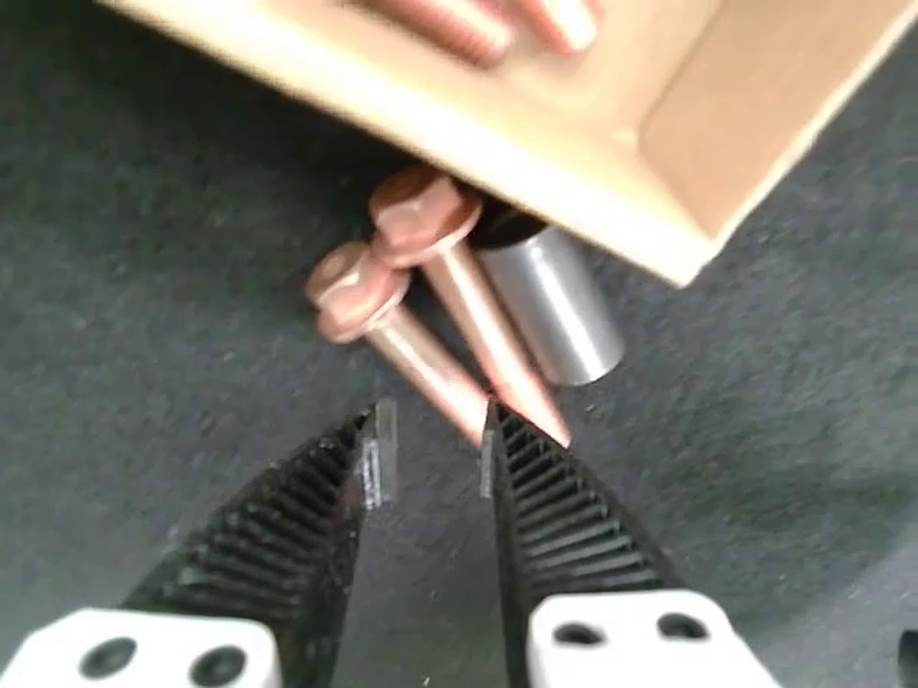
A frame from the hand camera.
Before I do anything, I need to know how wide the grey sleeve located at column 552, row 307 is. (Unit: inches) Approximately 0.6 inches.
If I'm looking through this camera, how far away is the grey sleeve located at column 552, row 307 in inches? Roughly 4.4 inches from the viewpoint.
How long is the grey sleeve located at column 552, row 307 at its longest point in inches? About 1.4 inches.
